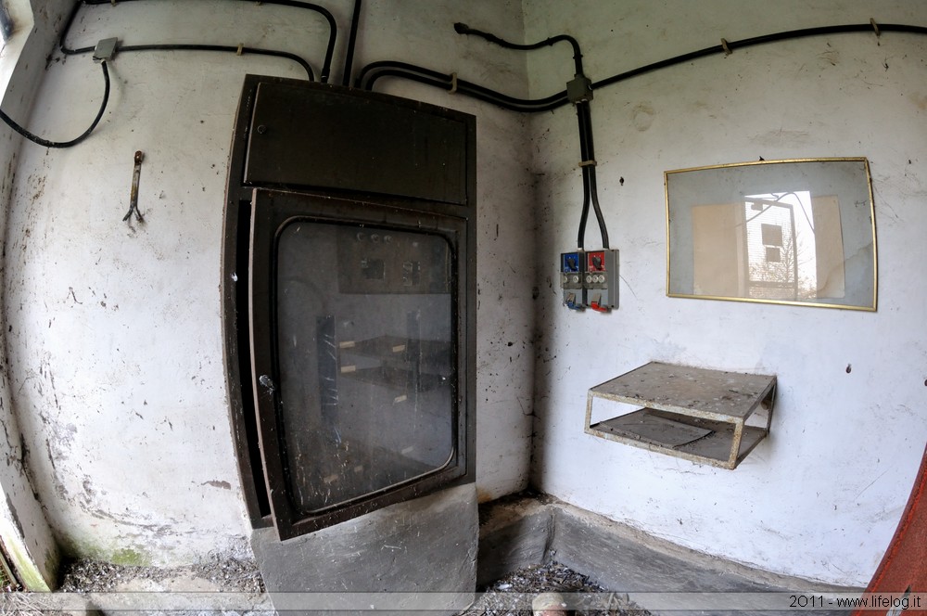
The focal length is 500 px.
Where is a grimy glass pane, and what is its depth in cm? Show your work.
Location: (362, 359)
Edges: (357, 498), (365, 225)
Size in pixels = √((365 - 357)² + (498 - 225)²) = 273 px
Physical size ≈ 79.9 cm
Distance from the camera = focal length × physical size / size in pixels = 500 × 79.9 / 273 = 146.3 cm
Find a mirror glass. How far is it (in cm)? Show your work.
Location: (774, 232)
Edges: (666, 228), (874, 237)
Size in pixels = √((874 - 666)² + (237 - 228)²) = 208 px
Physical size ≈ 65.3 cm
Distance from the camera = focal length × physical size / size in pixels = 500 × 65.3 / 208 = 157.0 cm
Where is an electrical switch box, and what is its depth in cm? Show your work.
Location: (601, 279)
Edges: (600, 250), (603, 312)
Size in pixels = √((603 - 600)² + (312 - 250)²) = 62 px
Physical size ≈ 22.9 cm
Distance from the camera = focal length × physical size / size in pixels = 500 × 22.9 / 62 = 184.7 cm
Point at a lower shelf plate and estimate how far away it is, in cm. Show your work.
Location: (681, 436)
Edges: (589, 427), (755, 445)
Size in pixels = √((755 - 589)² + (445 - 427)²) = 167 px
Physical size ≈ 51.3 cm
Distance from the camera = focal length × physical size / size in pixels = 500 × 51.3 / 167 = 153.6 cm
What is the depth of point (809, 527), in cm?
160.7
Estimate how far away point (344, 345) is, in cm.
143.7
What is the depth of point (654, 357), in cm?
181.0
